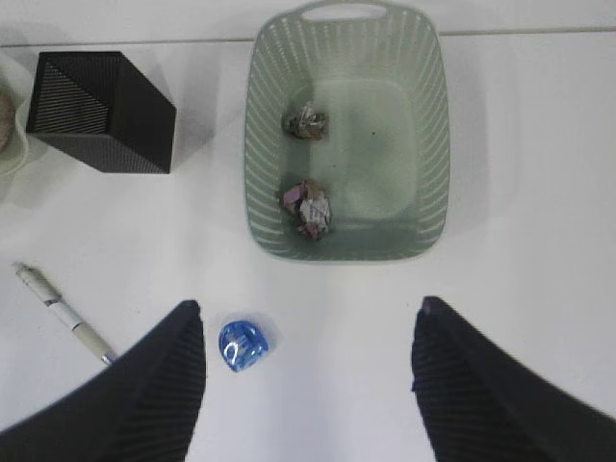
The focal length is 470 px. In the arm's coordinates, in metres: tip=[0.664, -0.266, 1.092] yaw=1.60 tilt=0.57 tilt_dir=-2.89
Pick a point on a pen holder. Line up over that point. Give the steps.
Pen holder: pixel (97, 110)
Going straight down, the gripper lands at: (348, 283)
Error right in the image: about -0.241 m
Error up in the image: about 0.170 m
Image right, in the arm's axes = (cos(yaw), sin(yaw)) = (cos(1.60), sin(1.60)) = (-0.029, 1.000)
Image up, in the arm's axes = (-sin(yaw), cos(yaw)) = (-1.000, -0.029)
Move = error right * image right + error up * image up = -0.241 * (-0.029, 1.000) + 0.170 * (-1.000, -0.029) = (-0.163, -0.246) m
Target = tip + move = (0.664, -0.266) + (-0.163, -0.246) = (0.501, -0.512) m
Distance to move = sqrt((-0.163)^2 + (-0.246)^2) = 0.295 m
Lined up to begin with (within 0.02 m)? 0.295 >= 0.02, so no
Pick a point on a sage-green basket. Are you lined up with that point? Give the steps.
Sage-green basket: pixel (369, 69)
Going straight down, the gripper lands at: (348, 283)
Error right in the image: about 0.024 m
Error up in the image: about 0.201 m
Image right, in the arm's axes = (cos(yaw), sin(yaw)) = (cos(1.60), sin(1.60)) = (-0.029, 1.000)
Image up, in the arm's axes = (-sin(yaw), cos(yaw)) = (-1.000, -0.029)
Move = error right * image right + error up * image up = 0.024 * (-0.029, 1.000) + 0.201 * (-1.000, -0.029) = (-0.202, 0.018) m
Target = tip + move = (0.664, -0.266) + (-0.202, 0.018) = (0.462, -0.248) m
Distance to move = sqrt((-0.202)^2 + 0.018^2) = 0.203 m
Lined up (within 0.02 m)? 0.203 >= 0.02, so no
